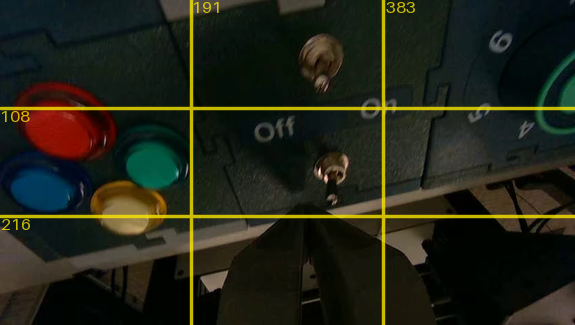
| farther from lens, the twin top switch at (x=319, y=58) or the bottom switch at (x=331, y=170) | the bottom switch |
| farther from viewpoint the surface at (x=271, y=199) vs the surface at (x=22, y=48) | the surface at (x=271, y=199) |
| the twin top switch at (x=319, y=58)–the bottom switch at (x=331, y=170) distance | 5 centimetres |
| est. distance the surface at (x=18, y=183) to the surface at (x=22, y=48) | 5 centimetres |
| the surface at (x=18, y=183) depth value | 12 centimetres |
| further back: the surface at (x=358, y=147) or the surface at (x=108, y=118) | the surface at (x=358, y=147) |
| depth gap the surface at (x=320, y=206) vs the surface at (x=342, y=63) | 5 centimetres |
